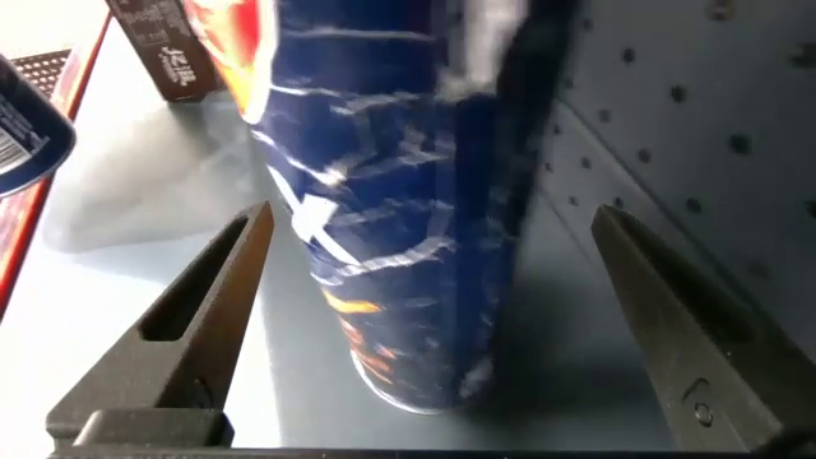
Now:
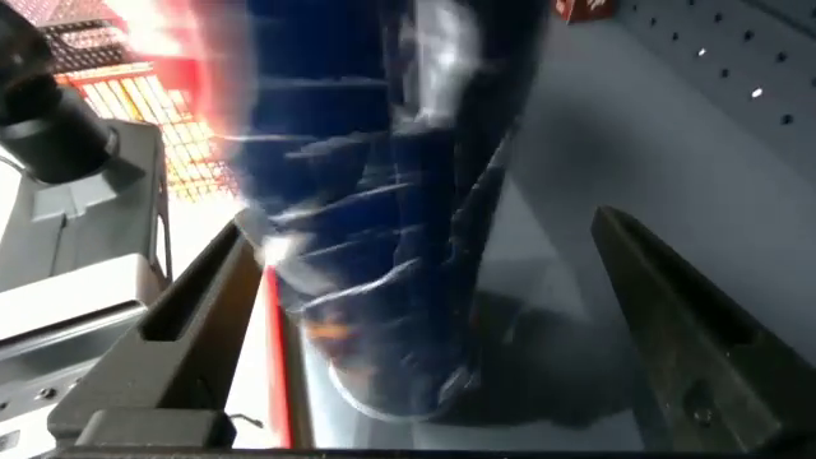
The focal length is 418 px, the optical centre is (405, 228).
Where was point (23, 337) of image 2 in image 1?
out of view
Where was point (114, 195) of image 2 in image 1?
out of view
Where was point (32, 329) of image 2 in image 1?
out of view
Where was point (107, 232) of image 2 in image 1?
out of view
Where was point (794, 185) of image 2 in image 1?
[569, 241]
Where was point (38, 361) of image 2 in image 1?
out of view
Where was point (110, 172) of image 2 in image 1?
out of view
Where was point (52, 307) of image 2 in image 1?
out of view
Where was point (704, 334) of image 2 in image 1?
on the gripper
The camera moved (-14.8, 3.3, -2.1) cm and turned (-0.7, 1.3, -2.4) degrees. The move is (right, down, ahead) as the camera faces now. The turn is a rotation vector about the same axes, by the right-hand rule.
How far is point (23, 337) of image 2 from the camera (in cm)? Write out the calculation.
In image 1: out of view, so can't triangulate
Estimated depth ≈ 33.4 cm
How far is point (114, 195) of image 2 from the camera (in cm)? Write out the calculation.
In image 1: out of view, so can't triangulate
Estimated depth ≈ 42.2 cm
